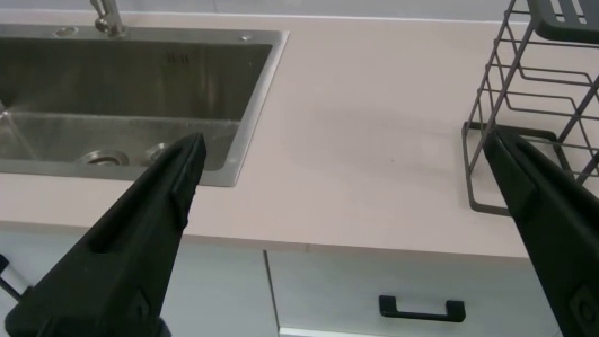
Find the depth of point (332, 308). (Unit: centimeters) About 45.9 centimeters from the camera.
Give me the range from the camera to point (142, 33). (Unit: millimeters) Estimated at 722 millimeters.
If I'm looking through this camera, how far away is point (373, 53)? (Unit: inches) I'd say 25.0 inches.
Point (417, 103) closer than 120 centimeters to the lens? Yep.
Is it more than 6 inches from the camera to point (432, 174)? Yep.
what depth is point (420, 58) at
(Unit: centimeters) Looks like 62.2 centimeters.
